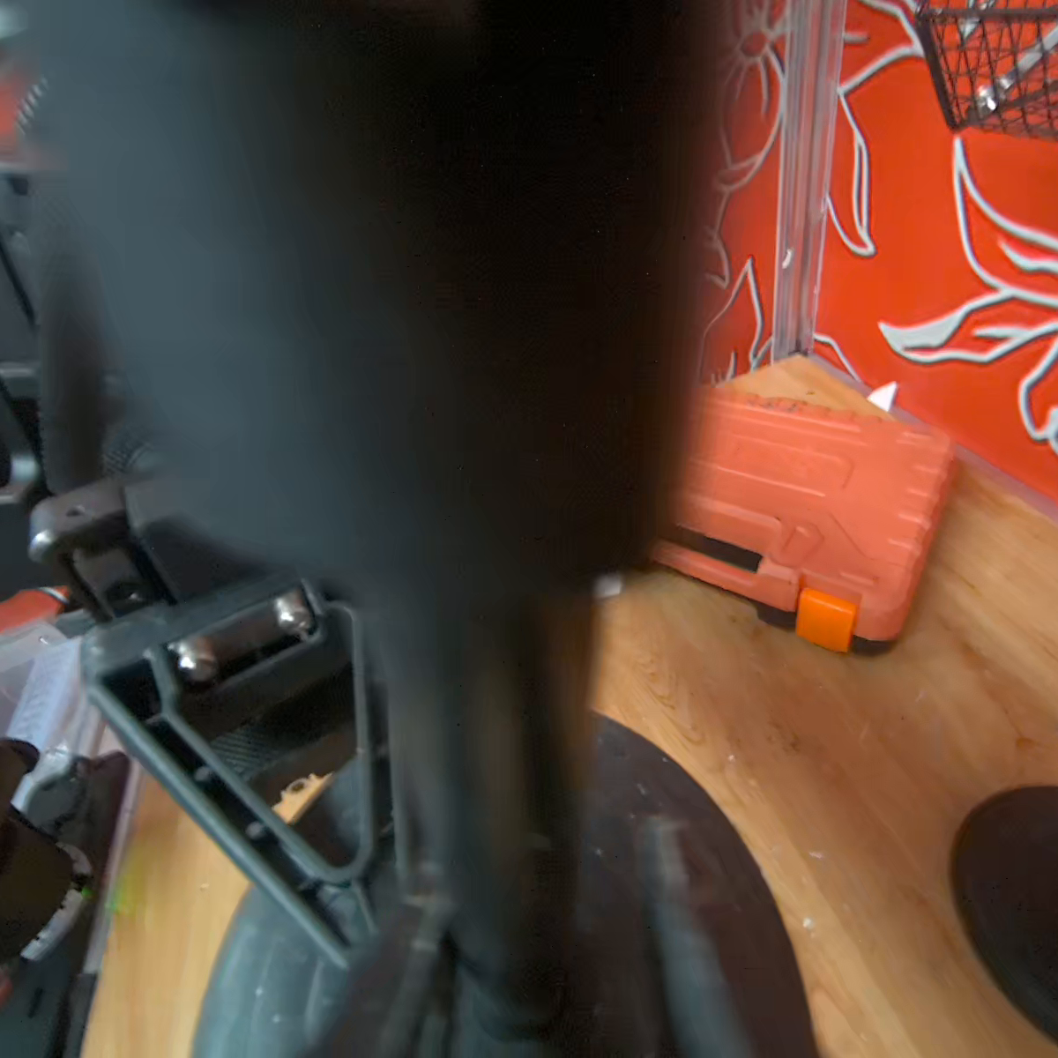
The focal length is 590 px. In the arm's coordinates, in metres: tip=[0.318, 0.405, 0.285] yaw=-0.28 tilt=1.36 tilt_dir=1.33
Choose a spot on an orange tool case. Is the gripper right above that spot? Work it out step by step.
Orange tool case: pixel (815, 490)
Spot straight below the gripper: below the image
Offset right in the image: about 0.155 m
Offset up in the image: about 0.318 m
Image right, in the arm's axes = (cos(yaw), sin(yaw)) = (cos(-0.28), sin(-0.28)) = (0.961, -0.276)
Image up, in the arm's axes = (-sin(yaw), cos(yaw)) = (0.276, 0.961)
Move = offset right * image right + offset up * image up = 0.155 * (0.961, -0.276) + 0.318 * (0.276, 0.961) = (0.237, 0.263) m
Goal = tip + move = (0.318, 0.405) + (0.237, 0.263) = (0.555, 0.668) m
Length of the move = sqrt(0.237^2 + 0.263^2) = 0.354 m
Lined up (within 0.02 m)? 0.354 >= 0.02, so no
